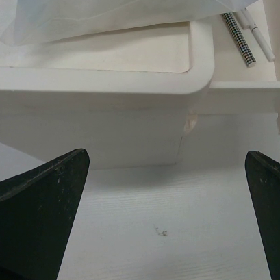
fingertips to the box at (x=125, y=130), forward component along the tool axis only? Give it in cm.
5.6 centimetres.
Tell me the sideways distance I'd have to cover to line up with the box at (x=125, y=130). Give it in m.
Left 0.038 metres.
